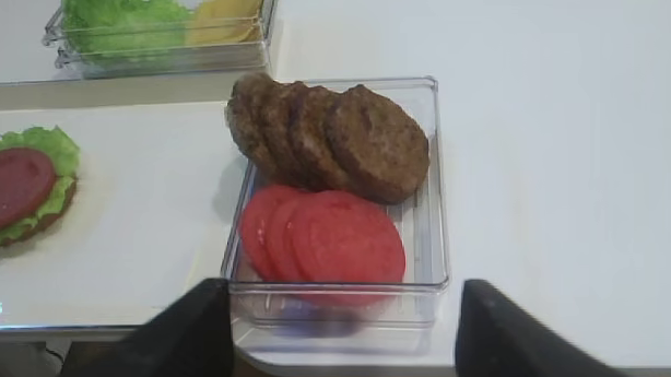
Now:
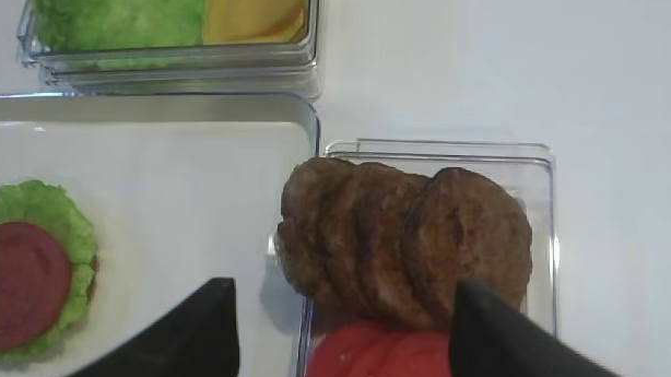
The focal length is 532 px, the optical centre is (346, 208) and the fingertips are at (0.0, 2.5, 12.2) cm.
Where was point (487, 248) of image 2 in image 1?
[392, 141]
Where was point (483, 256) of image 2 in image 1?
[388, 143]
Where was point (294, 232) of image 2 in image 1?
[240, 101]
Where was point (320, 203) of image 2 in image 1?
[262, 97]
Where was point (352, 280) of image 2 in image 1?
[284, 139]
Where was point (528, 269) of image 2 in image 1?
[426, 163]
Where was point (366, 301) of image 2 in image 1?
[294, 155]
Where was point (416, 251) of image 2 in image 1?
[334, 121]
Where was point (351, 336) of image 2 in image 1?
[282, 188]
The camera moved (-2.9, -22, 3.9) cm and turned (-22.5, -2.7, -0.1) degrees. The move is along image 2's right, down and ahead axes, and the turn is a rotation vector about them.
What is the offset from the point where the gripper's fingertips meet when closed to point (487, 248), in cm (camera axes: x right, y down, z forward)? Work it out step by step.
Same point in image 1: (392, 141)
Lens distortion: small
Corrected for the turn = (392, 141) rotated by (22.5, 2.7, 0.1) degrees = (426, -96)
Disparity in y = -96 - 248 = -344 px
Pixels from centre = -96 - 208 = -304 px
Depth = (focal length * move down - pixels from centre * move ahead) / disparity = (532 * (-22) - (-304) * 3.9) / (-344) = (-11704 - (-1185.6)) / (-344) = -10518.4 / (-344) = 30.6 cm
Right of the camera = (x - centre x) * depth / focal length = (487 - 346) * 30.6 / 532 = 8.1 cm
Down from the camera = (y - centre y) * depth / focal length = (248 - 208) * 30.6 / 532 = 2.3 cm
Offset = (right, down, depth) - fingertips = (8.1, 2.3, 30.6) - (0.0, 2.5, 12.2) = (8.1, -0.2, 18.4) cm
Between the fingers? no
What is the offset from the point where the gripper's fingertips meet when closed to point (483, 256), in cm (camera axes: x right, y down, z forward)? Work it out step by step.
Same point in image 1: (388, 143)
Lens distortion: small
Corrected for the turn = (388, 143) rotated by (22.5, 2.7, 0.1) degrees = (422, -94)
Disparity in y = -94 - 256 = -350 px
Pixels from centre = -94 - 208 = -302 px
Depth = (focal length * move down - pixels from centre * move ahead) / disparity = (532 * (-22) - (-302) * 3.9) / (-350) = (-11704 - (-1177.8)) / (-350) = -10526.2 / (-350) = 30.1 cm
Right of the camera = (x - centre x) * depth / focal length = (483 - 346) * 30.1 / 532 = 7.8 cm
Down from the camera = (y - centre y) * depth / focal length = (256 - 208) * 30.1 / 532 = 2.7 cm
Offset = (right, down, depth) - fingertips = (7.8, 2.7, 30.1) - (0.0, 2.5, 12.2) = (7.8, 0.2, 17.9) cm
Between the fingers? no
